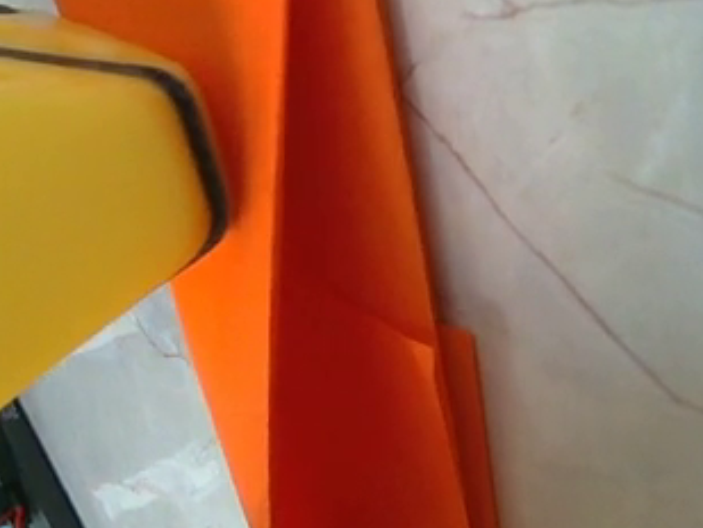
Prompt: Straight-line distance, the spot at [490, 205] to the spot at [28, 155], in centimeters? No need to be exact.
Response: About 3 centimeters.

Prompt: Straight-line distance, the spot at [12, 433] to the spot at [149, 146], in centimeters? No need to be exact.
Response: About 32 centimeters.

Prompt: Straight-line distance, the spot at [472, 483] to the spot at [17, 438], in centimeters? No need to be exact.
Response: About 32 centimeters.

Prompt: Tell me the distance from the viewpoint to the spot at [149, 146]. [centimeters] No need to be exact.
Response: About 7 centimeters.

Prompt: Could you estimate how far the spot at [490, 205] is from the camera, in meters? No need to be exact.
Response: About 0.06 meters.

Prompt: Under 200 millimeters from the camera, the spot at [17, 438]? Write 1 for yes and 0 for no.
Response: 0

